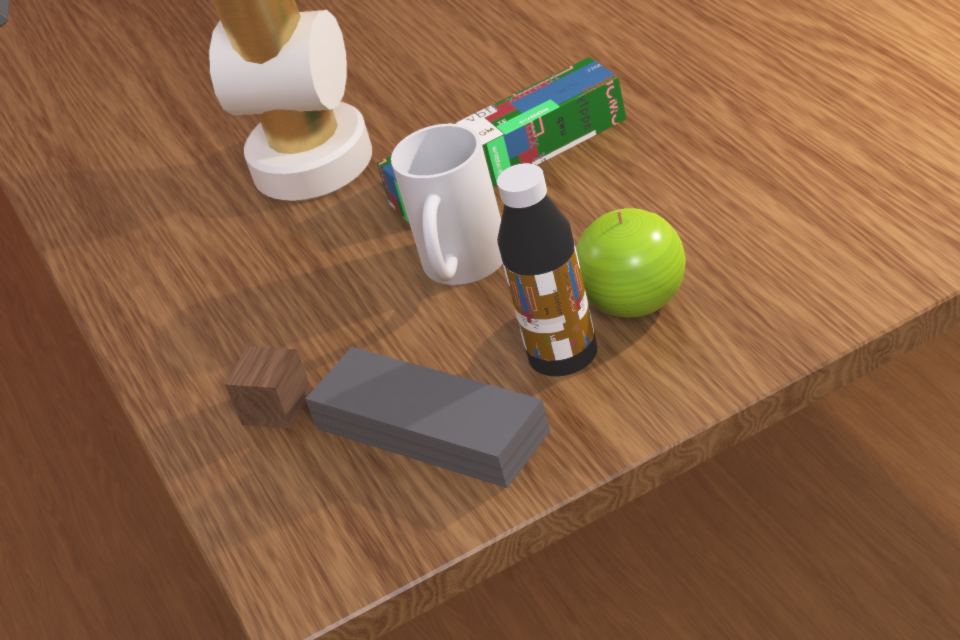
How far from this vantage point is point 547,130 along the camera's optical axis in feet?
4.487

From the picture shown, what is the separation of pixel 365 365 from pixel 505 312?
0.119 meters

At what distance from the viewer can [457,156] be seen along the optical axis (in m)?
1.285

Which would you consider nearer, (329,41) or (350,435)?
(350,435)

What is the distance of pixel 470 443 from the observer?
1110mm

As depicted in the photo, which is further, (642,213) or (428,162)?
(428,162)

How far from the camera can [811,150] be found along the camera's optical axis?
1318mm

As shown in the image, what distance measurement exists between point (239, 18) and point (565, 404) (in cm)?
40.5

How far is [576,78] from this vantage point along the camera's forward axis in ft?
4.549

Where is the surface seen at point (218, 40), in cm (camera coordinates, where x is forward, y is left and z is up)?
(136.1, 20.6, 22.0)

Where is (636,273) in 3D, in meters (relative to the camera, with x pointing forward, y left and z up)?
(1.166, -0.106, 0.031)

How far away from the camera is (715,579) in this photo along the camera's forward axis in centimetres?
204.1

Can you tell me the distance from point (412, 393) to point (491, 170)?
0.267 meters

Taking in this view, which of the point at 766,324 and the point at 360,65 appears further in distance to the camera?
the point at 360,65

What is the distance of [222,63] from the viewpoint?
1357 mm

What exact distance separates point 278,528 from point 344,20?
0.651 meters

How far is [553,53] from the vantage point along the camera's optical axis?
4.933 ft

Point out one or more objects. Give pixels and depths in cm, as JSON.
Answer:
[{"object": "bottle", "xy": [543, 275], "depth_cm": 112.7}, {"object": "block", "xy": [268, 387], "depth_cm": 117.9}]
